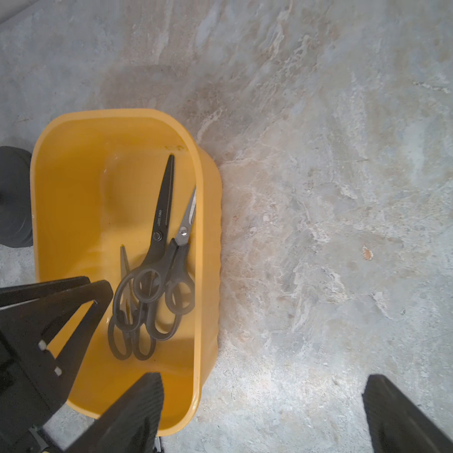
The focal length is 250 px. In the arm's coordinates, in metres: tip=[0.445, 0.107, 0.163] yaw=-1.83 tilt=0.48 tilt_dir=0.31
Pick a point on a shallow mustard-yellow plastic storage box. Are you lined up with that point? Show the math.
Shallow mustard-yellow plastic storage box: at (100, 154)
Where the gripper would land: (307, 288)
Error right in the image ≈ -0.210 m
Error up in the image ≈ 0.121 m
Image right, in the arm's axes = (cos(yaw), sin(yaw)) = (cos(-1.83), sin(-1.83)) = (-0.256, -0.967)
Image up, in the arm's axes = (-sin(yaw), cos(yaw)) = (0.967, -0.256)
Move = error right × image right + error up × image up = -0.210 × (-0.256, -0.967) + 0.121 × (0.967, -0.256) = (0.171, 0.172) m
Target = tip + move = (0.445, 0.107) + (0.171, 0.172) = (0.616, 0.279) m
Length of the move = √(0.171² + 0.172²) = 0.243 m
Lined up (within 0.02 m)? 0.243 ≥ 0.02, so no
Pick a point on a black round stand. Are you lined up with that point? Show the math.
Black round stand: at (0, 197)
Where the gripper would land: (307, 288)
Error right in the image ≈ -0.358 m
Error up in the image ≈ 0.084 m
Image right, in the arm's axes = (cos(yaw), sin(yaw)) = (cos(-1.83), sin(-1.83)) = (-0.256, -0.967)
Image up, in the arm's axes = (-sin(yaw), cos(yaw)) = (0.967, -0.256)
Move = error right × image right + error up × image up = -0.358 × (-0.256, -0.967) + 0.084 × (0.967, -0.256) = (0.173, 0.325) m
Target = tip + move = (0.445, 0.107) + (0.173, 0.325) = (0.618, 0.432) m
Length of the move = √(0.173² + 0.325²) = 0.368 m
Lined up (within 0.02 m)? 0.368 ≥ 0.02, so no
